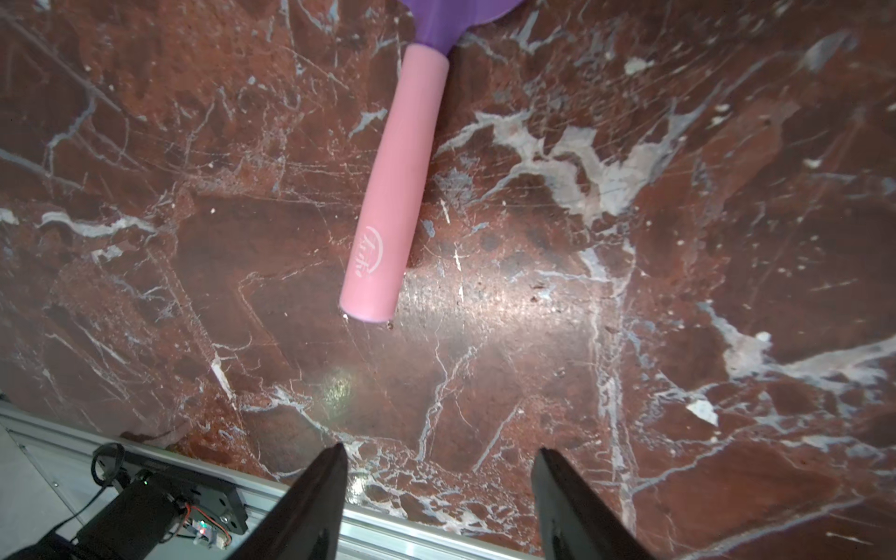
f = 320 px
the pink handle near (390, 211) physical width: 0.022 m
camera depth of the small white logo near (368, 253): 0.128 m
